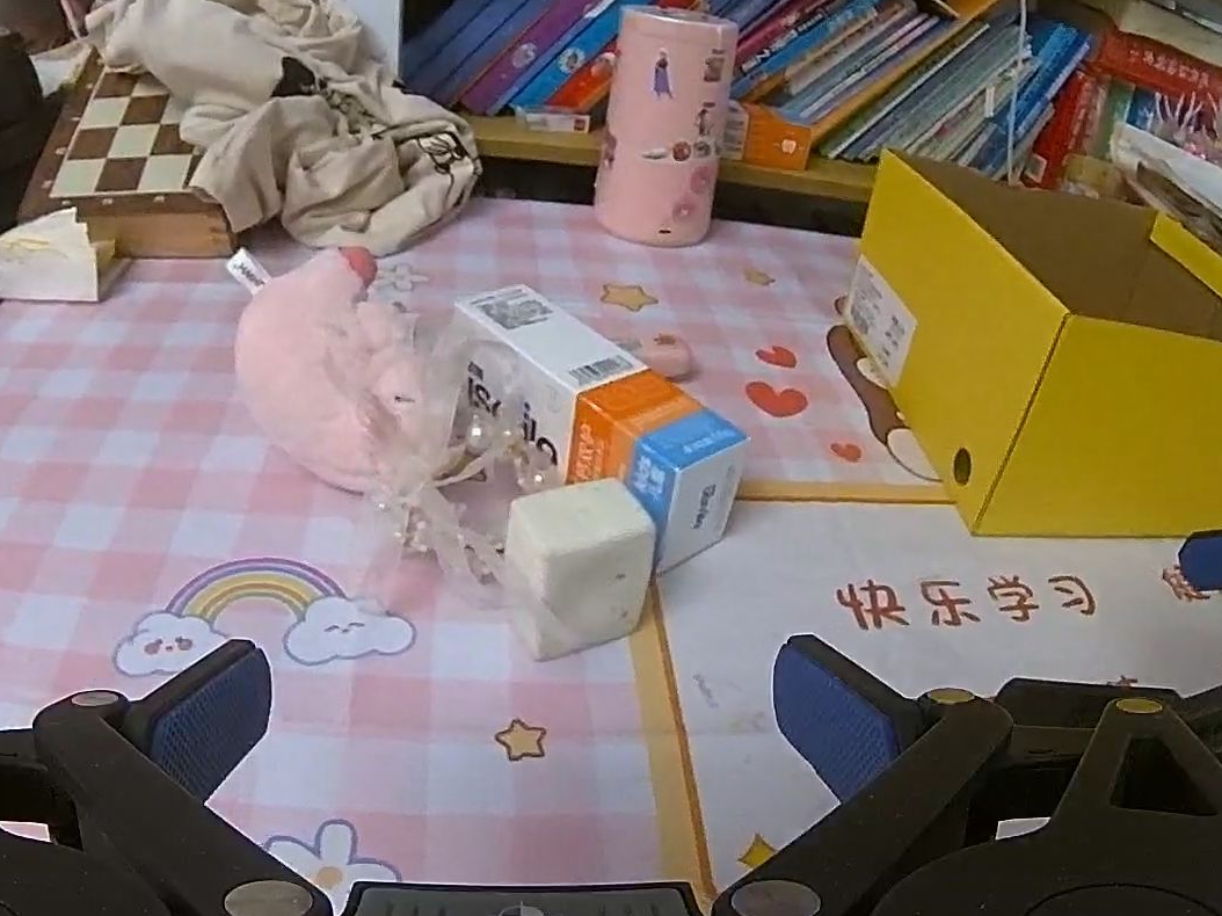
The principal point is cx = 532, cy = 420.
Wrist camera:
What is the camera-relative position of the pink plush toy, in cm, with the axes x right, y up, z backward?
-7.6, 2.2, -32.4
